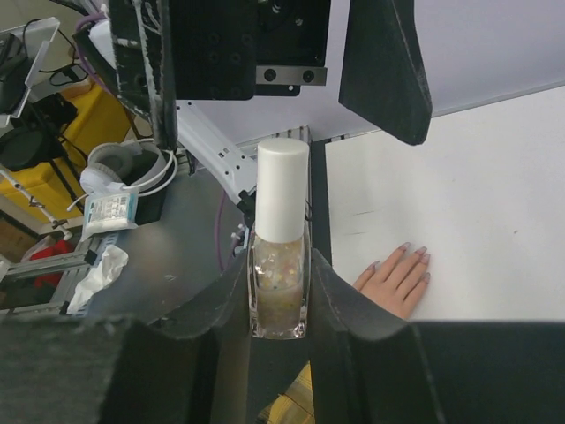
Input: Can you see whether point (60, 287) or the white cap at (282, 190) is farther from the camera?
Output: point (60, 287)
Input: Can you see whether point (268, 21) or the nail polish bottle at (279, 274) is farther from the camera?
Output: point (268, 21)
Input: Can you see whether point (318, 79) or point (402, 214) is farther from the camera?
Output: point (402, 214)
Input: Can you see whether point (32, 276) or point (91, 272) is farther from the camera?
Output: point (32, 276)
